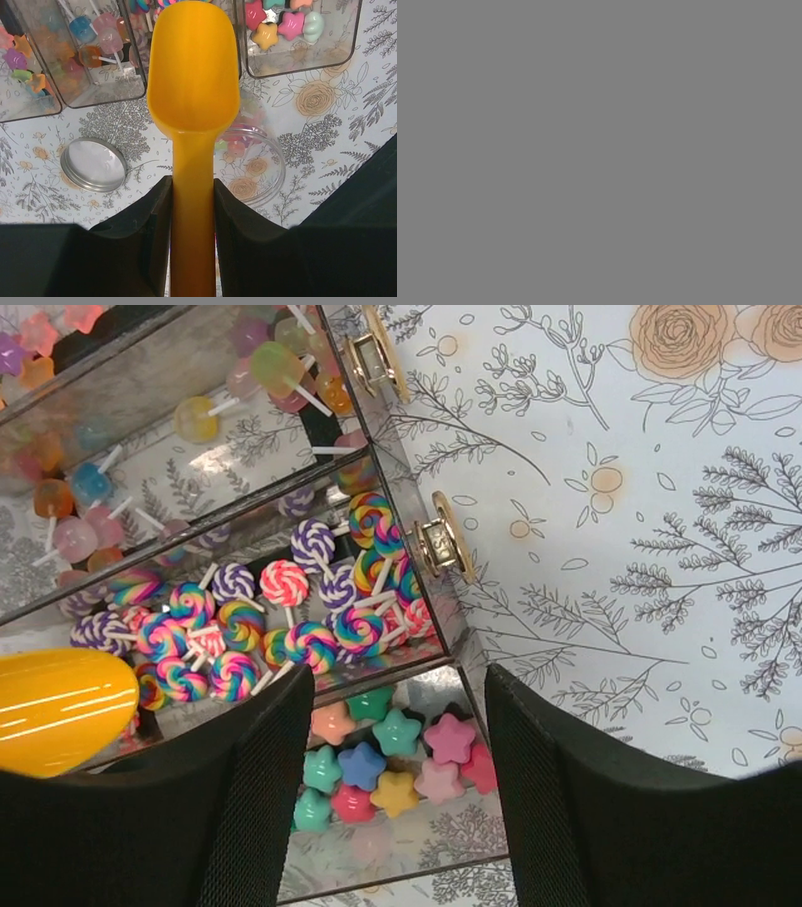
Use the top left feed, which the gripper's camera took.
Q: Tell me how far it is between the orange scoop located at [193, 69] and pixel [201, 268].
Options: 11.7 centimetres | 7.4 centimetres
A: 11.7 centimetres
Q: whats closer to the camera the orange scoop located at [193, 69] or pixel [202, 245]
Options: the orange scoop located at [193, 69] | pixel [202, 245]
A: pixel [202, 245]
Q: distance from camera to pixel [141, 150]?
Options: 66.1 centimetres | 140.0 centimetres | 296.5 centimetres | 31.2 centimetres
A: 31.2 centimetres
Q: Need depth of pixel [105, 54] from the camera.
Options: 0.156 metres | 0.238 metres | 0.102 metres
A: 0.238 metres
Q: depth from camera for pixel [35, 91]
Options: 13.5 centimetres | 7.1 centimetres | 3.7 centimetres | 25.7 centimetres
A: 25.7 centimetres
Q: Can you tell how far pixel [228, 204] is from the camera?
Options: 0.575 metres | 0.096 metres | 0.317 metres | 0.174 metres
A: 0.096 metres
